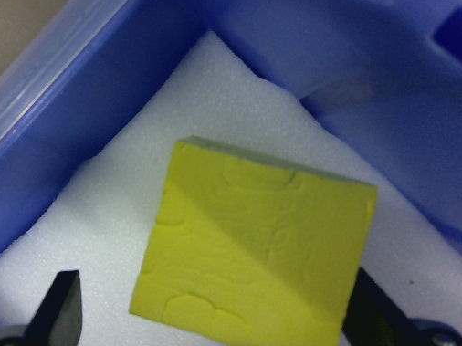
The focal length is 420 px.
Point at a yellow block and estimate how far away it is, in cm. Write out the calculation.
Position in the image: (254, 254)
Edge pixels: (155, 225), (354, 280)
Apparent size = √((354 - 155)² + (280 - 225)²) = 206 px
True size ≈ 6.2 cm
Distance = focal length · true size / apparent size = 420 · 6.2 / 206 = 12.6 cm
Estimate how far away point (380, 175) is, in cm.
18.4
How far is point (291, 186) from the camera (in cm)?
12.7
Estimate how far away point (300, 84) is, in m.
0.165
